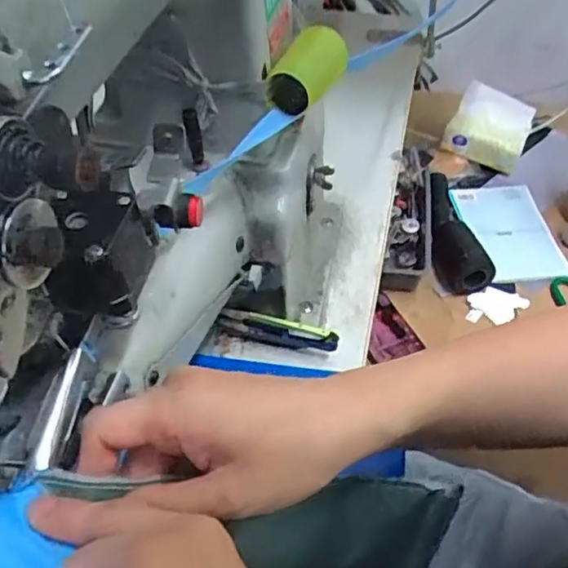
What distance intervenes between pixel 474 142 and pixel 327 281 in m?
0.624

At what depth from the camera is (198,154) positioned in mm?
422

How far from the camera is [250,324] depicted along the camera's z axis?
0.530m

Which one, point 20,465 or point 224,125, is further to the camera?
point 224,125

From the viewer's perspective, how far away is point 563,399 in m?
0.343

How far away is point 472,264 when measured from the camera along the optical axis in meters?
0.883

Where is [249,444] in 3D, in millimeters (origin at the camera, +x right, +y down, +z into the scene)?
(-16, 73, 268)

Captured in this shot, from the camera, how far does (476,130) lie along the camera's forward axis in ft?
3.518

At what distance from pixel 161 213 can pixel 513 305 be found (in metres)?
0.718

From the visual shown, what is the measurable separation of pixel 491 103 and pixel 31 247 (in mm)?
1045

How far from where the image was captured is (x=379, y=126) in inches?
29.81

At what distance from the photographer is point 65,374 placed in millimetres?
289

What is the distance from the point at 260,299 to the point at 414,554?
22.9 cm

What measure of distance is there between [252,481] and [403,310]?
63.8 centimetres

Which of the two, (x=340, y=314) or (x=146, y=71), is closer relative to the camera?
(x=146, y=71)

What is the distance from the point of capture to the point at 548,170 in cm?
111.3

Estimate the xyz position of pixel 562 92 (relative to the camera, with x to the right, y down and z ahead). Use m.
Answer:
(0.575, -0.395, 1.218)

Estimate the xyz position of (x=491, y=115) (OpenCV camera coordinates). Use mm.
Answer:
(376, -305, 1071)

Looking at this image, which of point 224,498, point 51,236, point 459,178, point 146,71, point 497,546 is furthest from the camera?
point 459,178

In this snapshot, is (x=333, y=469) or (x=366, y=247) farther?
(x=366, y=247)

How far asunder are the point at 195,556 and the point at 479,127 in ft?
3.344

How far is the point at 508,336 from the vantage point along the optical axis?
0.368m

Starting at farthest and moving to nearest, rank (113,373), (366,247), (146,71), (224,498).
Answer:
(366,247)
(146,71)
(113,373)
(224,498)
